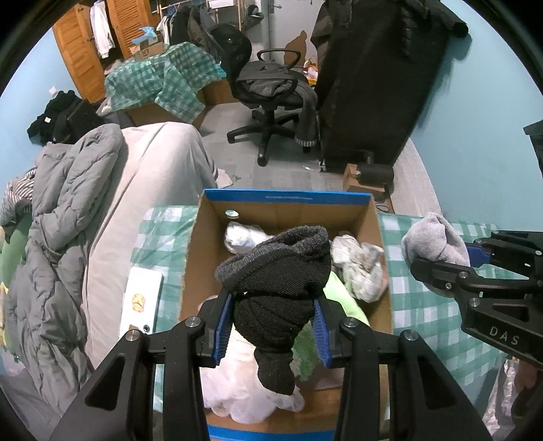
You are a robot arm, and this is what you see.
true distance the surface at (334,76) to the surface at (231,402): 1178 millimetres
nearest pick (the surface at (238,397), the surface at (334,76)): the surface at (238,397)
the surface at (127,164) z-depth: 829 millimetres
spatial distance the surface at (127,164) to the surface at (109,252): 467 millimetres
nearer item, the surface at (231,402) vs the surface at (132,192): the surface at (231,402)
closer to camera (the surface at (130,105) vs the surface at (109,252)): the surface at (109,252)
